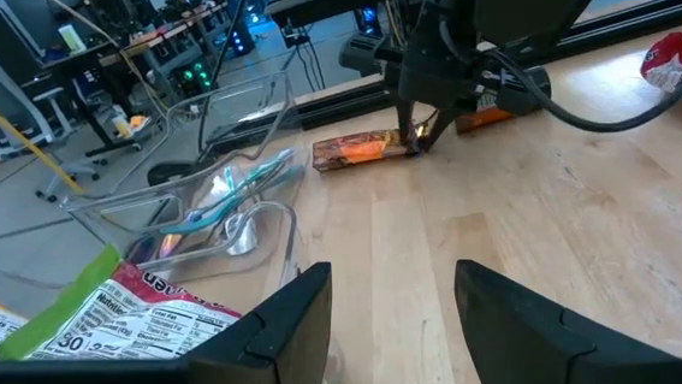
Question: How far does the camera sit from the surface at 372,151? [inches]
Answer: Approximately 17.0 in.

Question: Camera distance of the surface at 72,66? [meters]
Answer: Approximately 3.555 m.

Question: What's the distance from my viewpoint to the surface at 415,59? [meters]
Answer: Approximately 0.299 m.

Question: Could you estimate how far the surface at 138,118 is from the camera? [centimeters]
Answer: Approximately 407.6 cm.

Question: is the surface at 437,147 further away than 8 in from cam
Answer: Yep.

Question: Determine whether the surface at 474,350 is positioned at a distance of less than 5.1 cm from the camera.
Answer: Nope.

